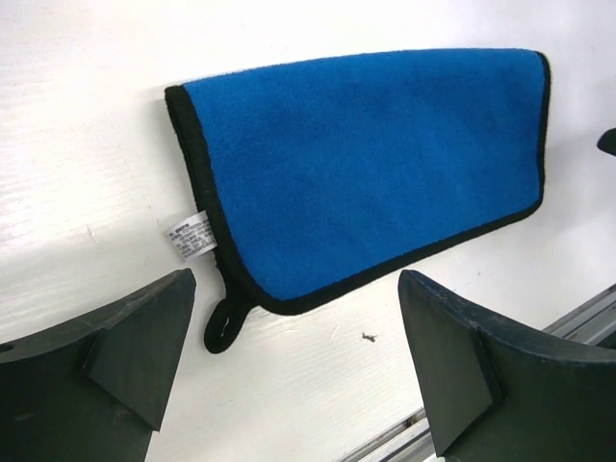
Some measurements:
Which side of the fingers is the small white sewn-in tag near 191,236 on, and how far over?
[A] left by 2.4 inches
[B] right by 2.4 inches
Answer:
[A]
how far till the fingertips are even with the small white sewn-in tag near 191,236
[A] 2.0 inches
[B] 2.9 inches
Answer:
[A]
